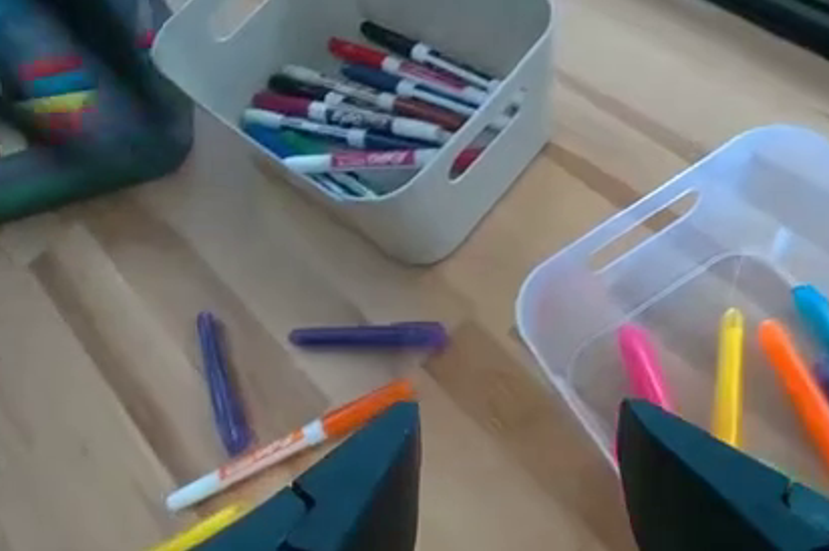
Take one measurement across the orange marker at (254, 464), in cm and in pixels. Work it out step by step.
Actual size ≈ 13.8 cm
Opposite edges: (168, 508), (411, 386)
Apparent size = √((411 - 168)² + (508 - 386)²) = 272 px
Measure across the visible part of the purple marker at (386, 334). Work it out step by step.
Actual size ≈ 8.6 cm
Opposite edges: (290, 334), (445, 334)
Apparent size = 445 - 290 = 155 px
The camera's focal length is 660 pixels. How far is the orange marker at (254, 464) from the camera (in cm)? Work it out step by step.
Depth = focal length · actual size / apparent size = 660 · 13.8 / 272 = 33.5 cm
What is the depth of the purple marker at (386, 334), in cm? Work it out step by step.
Depth = focal length · actual size / apparent size = 660 · 8.6 / 155 = 36.6 cm
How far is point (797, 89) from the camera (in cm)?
34.6
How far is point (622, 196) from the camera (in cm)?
34.6
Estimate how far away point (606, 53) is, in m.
0.383
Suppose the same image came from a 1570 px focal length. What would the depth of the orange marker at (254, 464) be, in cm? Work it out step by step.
Depth = focal length · actual size / apparent size = 1570 · 13.8 / 272 = 79.7 cm
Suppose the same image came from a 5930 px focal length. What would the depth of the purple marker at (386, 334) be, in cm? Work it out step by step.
Depth = focal length · actual size / apparent size = 5930 · 8.6 / 155 = 329.0 cm
